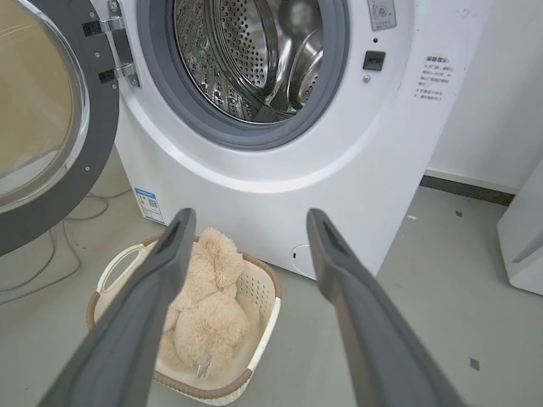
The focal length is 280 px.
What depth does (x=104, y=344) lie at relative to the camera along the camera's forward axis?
5.8cm

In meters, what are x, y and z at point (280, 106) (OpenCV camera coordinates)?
(0.024, -0.291, 0.834)

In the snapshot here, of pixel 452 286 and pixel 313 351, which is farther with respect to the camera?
pixel 452 286

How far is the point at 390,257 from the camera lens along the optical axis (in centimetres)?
73.1

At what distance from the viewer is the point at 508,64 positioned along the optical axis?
681 millimetres

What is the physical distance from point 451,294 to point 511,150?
1.467ft

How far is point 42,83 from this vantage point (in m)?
0.384

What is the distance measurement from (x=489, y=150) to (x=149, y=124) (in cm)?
89.6

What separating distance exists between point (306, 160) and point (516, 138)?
2.194ft

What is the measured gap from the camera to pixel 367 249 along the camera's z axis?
1.700 feet

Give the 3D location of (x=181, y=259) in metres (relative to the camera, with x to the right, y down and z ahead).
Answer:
(-0.029, 0.018, 0.088)

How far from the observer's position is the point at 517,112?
2.405 feet

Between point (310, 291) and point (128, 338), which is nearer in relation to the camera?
point (128, 338)

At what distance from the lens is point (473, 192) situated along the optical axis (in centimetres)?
89.8

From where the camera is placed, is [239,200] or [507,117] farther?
[507,117]

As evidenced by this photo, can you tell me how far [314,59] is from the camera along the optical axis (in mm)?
716

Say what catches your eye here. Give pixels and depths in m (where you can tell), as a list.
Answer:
- machine [247,186]: 0.542 m
- grey cable [29,281]

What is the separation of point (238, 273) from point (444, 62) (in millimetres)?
430
